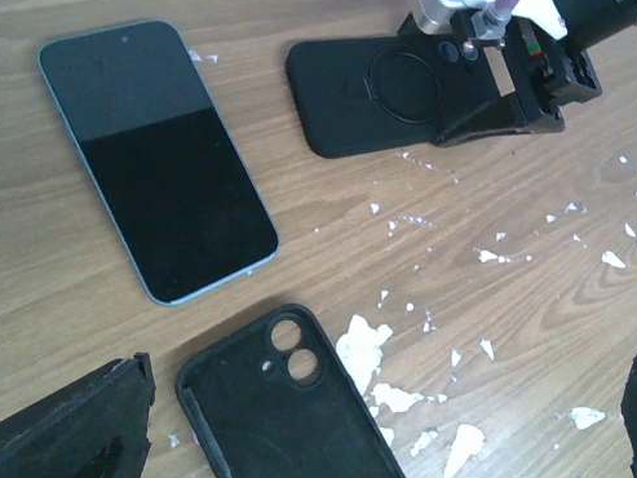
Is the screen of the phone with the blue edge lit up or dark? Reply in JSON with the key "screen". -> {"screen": "dark"}
What's the span of the bare phone near (158, 177) along its longest direction? -> 0.147m
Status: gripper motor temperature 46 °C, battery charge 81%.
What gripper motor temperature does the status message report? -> 46 °C
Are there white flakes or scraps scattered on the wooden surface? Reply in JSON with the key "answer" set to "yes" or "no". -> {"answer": "yes"}
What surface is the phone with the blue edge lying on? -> A wooden surface
